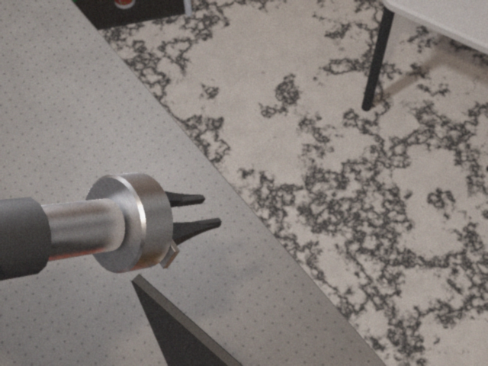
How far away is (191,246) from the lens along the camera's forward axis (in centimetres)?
104.3

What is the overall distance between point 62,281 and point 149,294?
531 millimetres

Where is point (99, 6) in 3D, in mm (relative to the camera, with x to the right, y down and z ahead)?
(-441, -539, 2263)

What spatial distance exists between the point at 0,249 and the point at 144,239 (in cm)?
11.7

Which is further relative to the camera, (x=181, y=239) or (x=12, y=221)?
(x=181, y=239)

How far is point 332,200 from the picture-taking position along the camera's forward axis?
1964mm

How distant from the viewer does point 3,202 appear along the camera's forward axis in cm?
51.6

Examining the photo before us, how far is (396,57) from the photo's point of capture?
2.177 meters

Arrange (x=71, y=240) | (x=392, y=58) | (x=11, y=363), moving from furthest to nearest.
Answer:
(x=392, y=58), (x=11, y=363), (x=71, y=240)

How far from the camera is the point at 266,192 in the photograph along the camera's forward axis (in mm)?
1978

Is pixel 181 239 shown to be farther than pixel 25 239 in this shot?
Yes

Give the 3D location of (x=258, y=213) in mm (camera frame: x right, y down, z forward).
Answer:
(39, 79, 1951)

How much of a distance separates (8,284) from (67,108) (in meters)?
0.291

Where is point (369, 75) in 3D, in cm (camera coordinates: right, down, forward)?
(33.1, -28.2, 195.4)

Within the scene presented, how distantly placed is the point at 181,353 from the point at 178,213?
0.462 meters

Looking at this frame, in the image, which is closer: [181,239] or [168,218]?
[168,218]

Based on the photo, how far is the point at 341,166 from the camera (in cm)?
201.1

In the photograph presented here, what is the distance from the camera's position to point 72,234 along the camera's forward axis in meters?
0.545

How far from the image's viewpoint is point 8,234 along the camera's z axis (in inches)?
19.65

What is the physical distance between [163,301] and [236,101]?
162.1 centimetres

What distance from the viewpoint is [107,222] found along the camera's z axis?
569mm

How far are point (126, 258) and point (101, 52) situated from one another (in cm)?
68.5

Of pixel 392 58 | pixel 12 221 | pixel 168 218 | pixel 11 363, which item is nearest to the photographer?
pixel 12 221
